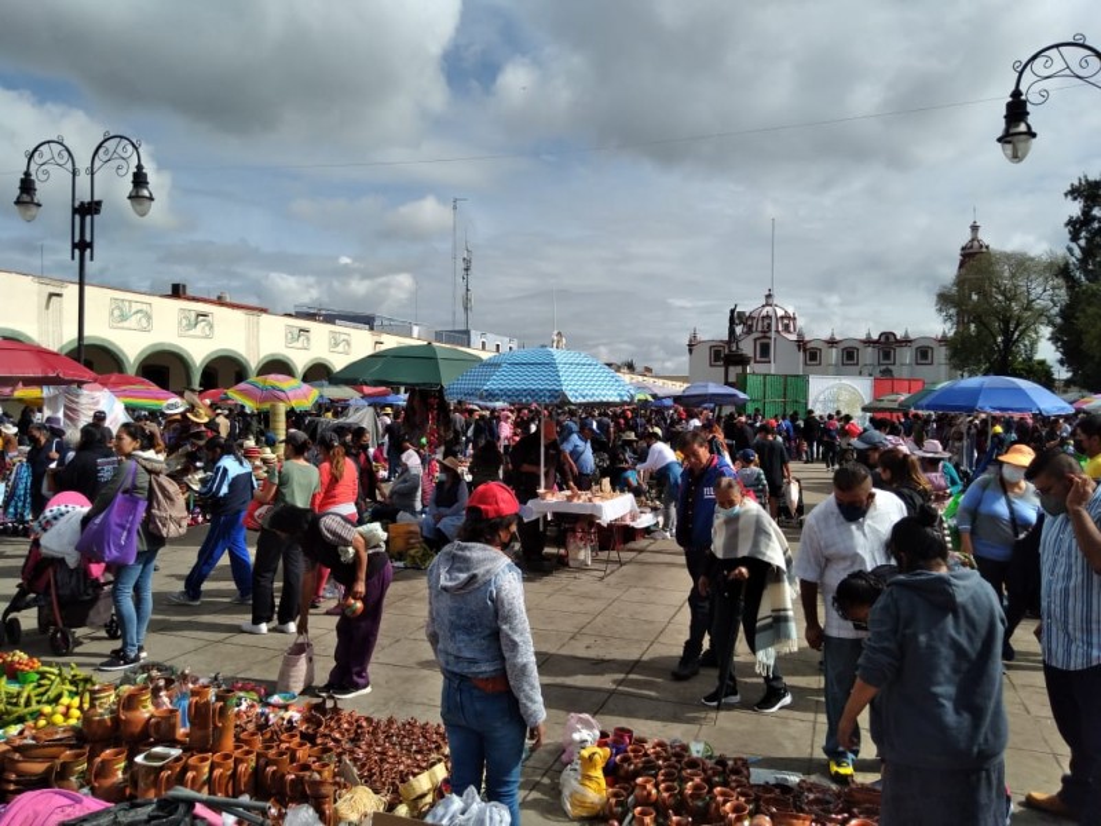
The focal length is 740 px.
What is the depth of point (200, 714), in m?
3.697
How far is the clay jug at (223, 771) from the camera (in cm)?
351.0
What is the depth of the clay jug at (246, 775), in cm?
357.6
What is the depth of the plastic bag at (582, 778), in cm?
366.0
